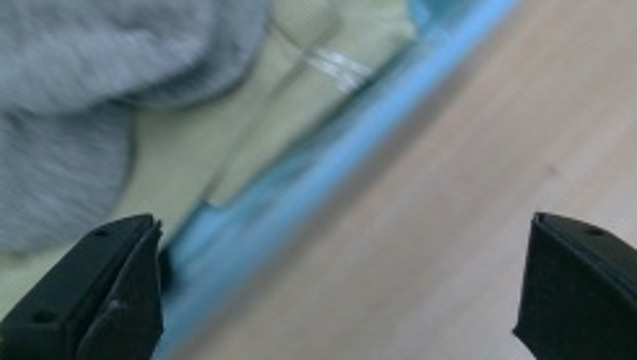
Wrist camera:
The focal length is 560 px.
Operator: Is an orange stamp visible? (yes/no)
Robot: No.
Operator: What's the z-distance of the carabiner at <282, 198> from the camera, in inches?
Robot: Not in frame.
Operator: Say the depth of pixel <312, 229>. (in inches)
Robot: 8.3 inches.
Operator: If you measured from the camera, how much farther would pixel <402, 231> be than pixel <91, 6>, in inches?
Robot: 2.2 inches.
